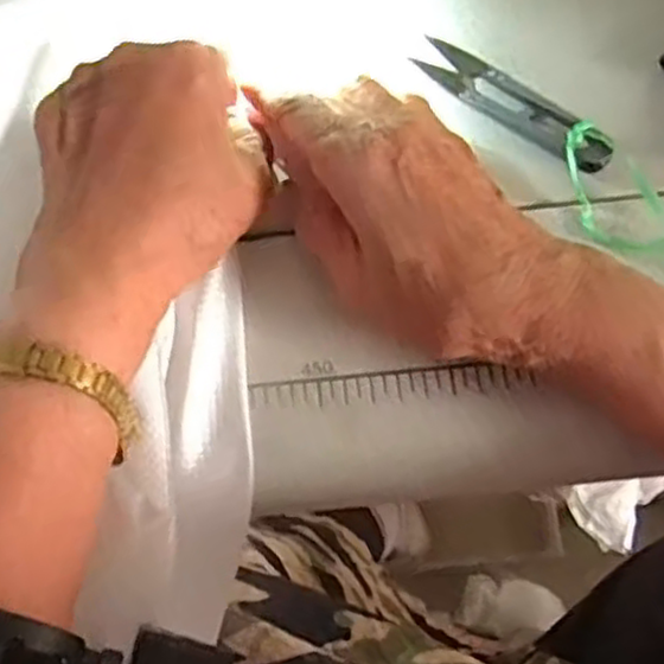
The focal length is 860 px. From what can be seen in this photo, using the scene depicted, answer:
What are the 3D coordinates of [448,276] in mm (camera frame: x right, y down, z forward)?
(39, -19, 292)

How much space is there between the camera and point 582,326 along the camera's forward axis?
0.286m

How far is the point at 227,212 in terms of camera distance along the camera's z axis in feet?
0.977

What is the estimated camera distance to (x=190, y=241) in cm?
28.7

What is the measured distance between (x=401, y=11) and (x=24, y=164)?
19.2cm

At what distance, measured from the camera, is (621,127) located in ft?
1.229

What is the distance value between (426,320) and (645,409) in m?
0.079

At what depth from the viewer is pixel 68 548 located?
24.4cm

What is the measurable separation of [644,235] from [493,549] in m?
0.602

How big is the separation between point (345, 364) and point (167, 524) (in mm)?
91

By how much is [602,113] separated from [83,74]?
0.718 ft

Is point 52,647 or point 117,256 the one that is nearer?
point 52,647

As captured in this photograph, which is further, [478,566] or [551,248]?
[478,566]

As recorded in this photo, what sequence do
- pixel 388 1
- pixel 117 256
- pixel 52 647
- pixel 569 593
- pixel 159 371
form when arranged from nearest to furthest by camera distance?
pixel 52 647 → pixel 117 256 → pixel 159 371 → pixel 388 1 → pixel 569 593

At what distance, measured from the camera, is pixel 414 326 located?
11.87 inches

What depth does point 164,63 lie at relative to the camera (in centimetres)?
29.3

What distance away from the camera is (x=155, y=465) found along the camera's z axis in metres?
0.297

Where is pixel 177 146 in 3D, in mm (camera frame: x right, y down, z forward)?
(-52, -62, 287)

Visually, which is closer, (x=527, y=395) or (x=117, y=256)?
(x=117, y=256)

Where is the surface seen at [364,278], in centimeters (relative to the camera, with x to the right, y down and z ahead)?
(1.1, -1.9, 30.6)

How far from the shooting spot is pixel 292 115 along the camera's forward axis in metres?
0.319

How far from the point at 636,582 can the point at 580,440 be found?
0.937 ft

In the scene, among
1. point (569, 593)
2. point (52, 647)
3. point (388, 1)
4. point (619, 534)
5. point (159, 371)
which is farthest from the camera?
point (569, 593)
